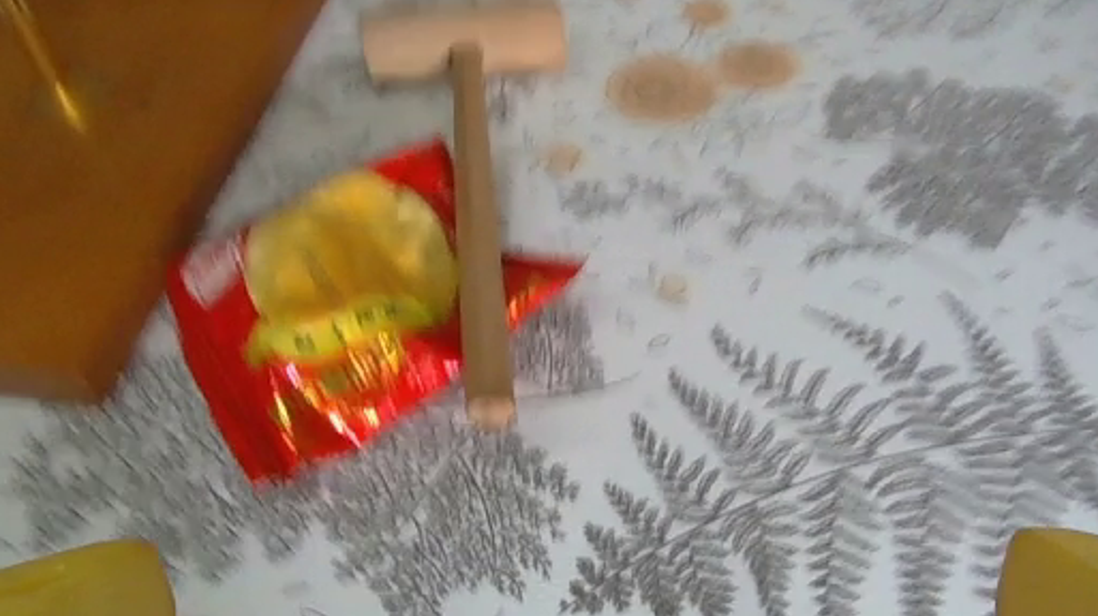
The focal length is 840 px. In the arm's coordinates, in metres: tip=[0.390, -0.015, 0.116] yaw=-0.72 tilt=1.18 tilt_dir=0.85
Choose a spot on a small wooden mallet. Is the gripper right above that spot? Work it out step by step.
Small wooden mallet: pixel (467, 176)
Where the gripper would land: below the image
Offset right in the image ≈ -0.033 m
Offset up in the image ≈ 0.150 m
Image right, in the arm's axes = (cos(yaw), sin(yaw)) = (cos(-0.72), sin(-0.72)) = (0.752, -0.659)
Image up, in the arm's axes = (-sin(yaw), cos(yaw)) = (0.659, 0.752)
Move = offset right · image right + offset up · image up = -0.033 · (0.752, -0.659) + 0.150 · (0.659, 0.752) = (0.074, 0.135) m
Target = tip + move = (0.390, -0.015) + (0.074, 0.135) = (0.464, 0.120) m
Distance to move = √(0.074² + 0.135²) = 0.154 m
Lined up (within 0.02 m)? 0.154 ≥ 0.02, so no
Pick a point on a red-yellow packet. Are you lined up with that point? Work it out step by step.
Red-yellow packet: pixel (345, 304)
Where the gripper would land: below the image
Offset right in the image ≈ -0.062 m
Offset up in the image ≈ 0.104 m
Image right, in the arm's axes = (cos(yaw), sin(yaw)) = (cos(-0.72), sin(-0.72)) = (0.752, -0.659)
Image up, in the arm's axes = (-sin(yaw), cos(yaw)) = (0.659, 0.752)
Move = offset right · image right + offset up · image up = -0.062 · (0.752, -0.659) + 0.104 · (0.659, 0.752) = (0.022, 0.119) m
Target = tip + move = (0.390, -0.015) + (0.022, 0.119) = (0.412, 0.104) m
Distance to move = √(0.022² + 0.119²) = 0.121 m
Lined up (within 0.02 m)? 0.121 ≥ 0.02, so no
